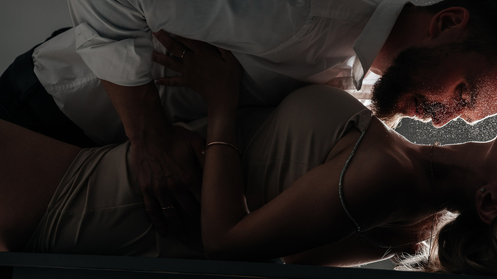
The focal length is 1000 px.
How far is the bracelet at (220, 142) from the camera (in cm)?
150.0
